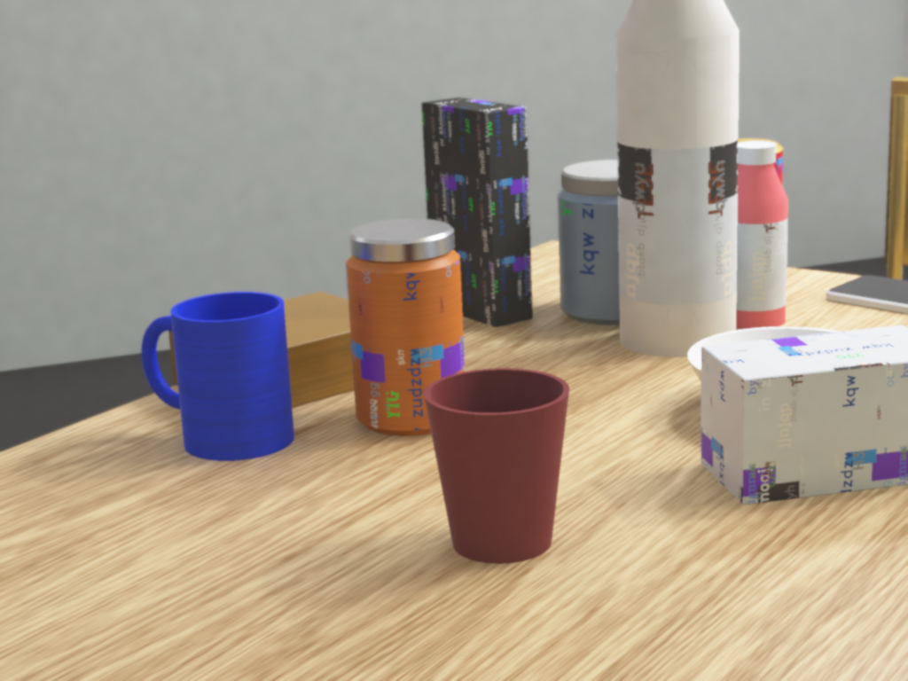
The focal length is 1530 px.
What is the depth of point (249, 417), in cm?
95.8
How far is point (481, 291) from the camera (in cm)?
123.1
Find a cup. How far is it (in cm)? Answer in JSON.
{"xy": [498, 459], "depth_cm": 77.6}
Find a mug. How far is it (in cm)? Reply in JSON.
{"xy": [227, 374], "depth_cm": 94.8}
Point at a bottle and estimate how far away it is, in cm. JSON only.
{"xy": [760, 238], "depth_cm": 116.8}
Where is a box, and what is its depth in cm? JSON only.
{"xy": [806, 414], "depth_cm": 85.3}
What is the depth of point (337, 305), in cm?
114.3
